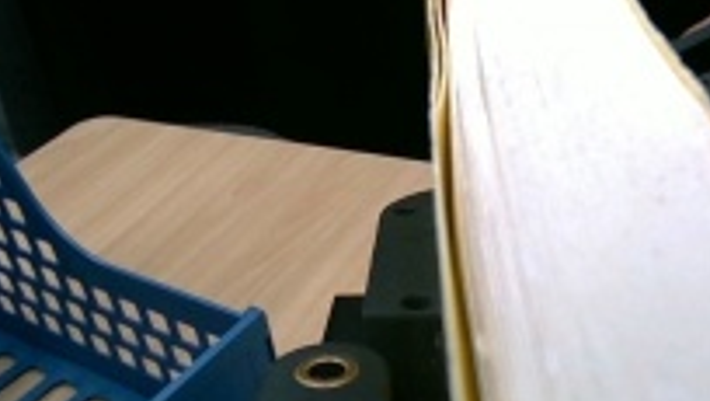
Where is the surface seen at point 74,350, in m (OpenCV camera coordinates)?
(-0.141, 0.077, 0.401)

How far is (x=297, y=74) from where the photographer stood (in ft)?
4.561

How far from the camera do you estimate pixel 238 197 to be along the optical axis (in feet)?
1.783

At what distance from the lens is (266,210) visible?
0.525 metres

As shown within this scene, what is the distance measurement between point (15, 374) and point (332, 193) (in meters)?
0.226

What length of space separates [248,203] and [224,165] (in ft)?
0.196

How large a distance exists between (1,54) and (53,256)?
51.14 inches

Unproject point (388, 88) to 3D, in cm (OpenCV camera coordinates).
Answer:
(5.9, -18.3, 128.4)

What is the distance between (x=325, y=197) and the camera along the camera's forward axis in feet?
1.746

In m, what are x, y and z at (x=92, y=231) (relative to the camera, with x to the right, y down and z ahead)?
(-0.171, 0.022, 0.526)

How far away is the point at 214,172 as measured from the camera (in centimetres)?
57.8

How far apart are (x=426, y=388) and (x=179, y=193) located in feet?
1.610

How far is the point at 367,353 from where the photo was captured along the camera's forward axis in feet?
0.257

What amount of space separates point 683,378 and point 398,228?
0.182 ft

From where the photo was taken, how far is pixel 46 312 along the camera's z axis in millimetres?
395

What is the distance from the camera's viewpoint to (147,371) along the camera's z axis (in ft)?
1.217

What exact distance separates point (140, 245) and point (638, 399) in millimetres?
479

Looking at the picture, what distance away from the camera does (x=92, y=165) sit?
0.603 m
